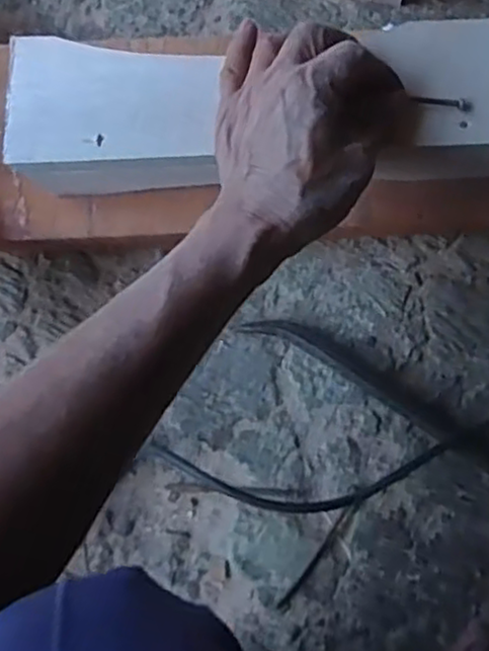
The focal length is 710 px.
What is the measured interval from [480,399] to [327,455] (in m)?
0.122

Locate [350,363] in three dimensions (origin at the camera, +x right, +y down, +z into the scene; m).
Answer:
(0.083, 0.026, 0.556)

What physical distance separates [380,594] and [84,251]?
0.337 m

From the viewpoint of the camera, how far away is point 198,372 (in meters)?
0.572

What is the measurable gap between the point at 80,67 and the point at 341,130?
0.601ft

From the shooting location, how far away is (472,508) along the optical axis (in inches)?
21.53

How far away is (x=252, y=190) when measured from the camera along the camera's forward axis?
0.365m

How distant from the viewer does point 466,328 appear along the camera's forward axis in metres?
0.544

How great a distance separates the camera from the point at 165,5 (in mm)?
587

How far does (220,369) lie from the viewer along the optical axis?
1.869ft

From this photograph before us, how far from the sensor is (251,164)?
0.369 m

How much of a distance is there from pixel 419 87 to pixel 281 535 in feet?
1.106

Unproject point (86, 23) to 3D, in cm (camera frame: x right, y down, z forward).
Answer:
(-13.7, -26.1, 59.1)

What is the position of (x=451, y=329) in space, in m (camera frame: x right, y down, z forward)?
(0.160, 0.001, 0.547)

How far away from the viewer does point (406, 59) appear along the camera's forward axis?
41.2cm

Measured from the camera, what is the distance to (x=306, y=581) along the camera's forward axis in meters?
0.558

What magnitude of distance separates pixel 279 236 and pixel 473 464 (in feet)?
0.921
